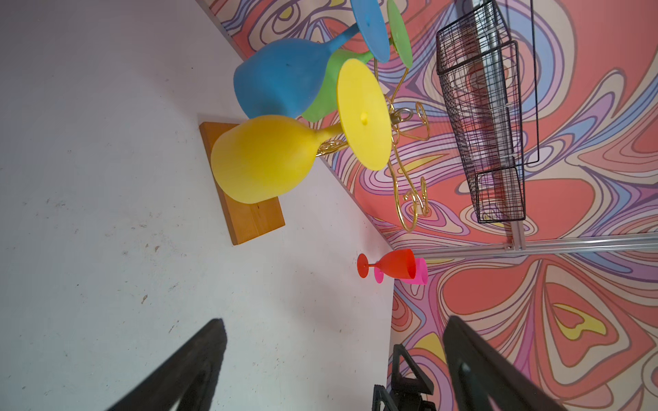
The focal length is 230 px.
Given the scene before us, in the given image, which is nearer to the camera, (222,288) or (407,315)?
(222,288)

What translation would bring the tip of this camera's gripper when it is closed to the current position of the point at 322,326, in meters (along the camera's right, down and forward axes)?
(-0.022, 0.242, 0.484)

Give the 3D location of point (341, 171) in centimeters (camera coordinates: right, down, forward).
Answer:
(3.6, -9.5, 77.8)

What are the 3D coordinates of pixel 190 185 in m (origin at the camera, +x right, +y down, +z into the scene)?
(-0.238, -0.026, 0.388)

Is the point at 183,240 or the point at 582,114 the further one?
the point at 582,114

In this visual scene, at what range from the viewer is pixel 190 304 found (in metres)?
0.358

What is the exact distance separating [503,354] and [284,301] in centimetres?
69.0

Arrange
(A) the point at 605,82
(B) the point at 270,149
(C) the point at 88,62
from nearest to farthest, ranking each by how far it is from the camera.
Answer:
(B) the point at 270,149, (C) the point at 88,62, (A) the point at 605,82

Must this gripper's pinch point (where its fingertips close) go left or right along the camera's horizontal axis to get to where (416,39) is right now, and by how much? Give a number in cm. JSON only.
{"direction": "right", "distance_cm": 17.4}

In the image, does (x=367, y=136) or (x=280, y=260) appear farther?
(x=280, y=260)

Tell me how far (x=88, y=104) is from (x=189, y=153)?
0.127 m

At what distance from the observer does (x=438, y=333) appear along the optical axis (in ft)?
2.699

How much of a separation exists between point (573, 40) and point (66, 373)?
34.35 inches

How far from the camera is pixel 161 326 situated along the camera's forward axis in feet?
1.063

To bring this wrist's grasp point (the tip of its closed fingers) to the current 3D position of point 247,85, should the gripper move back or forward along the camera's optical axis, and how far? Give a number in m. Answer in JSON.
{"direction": "forward", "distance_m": 0.168}

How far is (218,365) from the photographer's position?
91 millimetres

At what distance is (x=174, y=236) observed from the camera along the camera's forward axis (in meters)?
0.356

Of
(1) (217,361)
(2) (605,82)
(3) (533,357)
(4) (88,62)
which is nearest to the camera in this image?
(1) (217,361)

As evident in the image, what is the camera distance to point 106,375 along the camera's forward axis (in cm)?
27.5

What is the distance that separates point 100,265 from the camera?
0.942 feet

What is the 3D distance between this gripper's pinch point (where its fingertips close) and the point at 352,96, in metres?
0.137

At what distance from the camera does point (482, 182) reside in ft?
2.251

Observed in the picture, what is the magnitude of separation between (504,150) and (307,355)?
2.113 feet

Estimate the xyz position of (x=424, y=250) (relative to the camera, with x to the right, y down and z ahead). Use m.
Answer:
(0.407, 0.200, 1.008)

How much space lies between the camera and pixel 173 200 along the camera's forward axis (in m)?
0.363

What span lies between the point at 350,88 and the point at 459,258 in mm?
969

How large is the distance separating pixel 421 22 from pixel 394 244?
78.0cm
